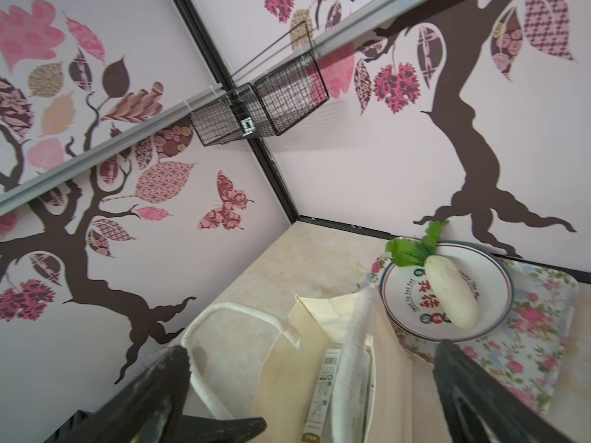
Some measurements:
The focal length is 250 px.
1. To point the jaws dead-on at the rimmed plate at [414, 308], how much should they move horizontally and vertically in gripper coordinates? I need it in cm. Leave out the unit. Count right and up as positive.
[+17.2, -23.6]
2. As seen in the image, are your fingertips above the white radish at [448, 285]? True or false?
False
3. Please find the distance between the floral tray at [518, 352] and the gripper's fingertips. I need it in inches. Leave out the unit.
14.7
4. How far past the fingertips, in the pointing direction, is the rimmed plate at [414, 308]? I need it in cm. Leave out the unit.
25.5
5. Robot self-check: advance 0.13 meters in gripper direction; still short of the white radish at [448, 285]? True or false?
True
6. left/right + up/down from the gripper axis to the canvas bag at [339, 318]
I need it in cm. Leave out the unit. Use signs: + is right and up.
[+3.6, -19.0]
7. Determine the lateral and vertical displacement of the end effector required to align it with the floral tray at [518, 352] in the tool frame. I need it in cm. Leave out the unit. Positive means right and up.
[+26.8, -20.6]
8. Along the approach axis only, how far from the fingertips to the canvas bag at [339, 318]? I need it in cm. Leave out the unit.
19.3
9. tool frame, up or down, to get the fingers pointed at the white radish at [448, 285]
down
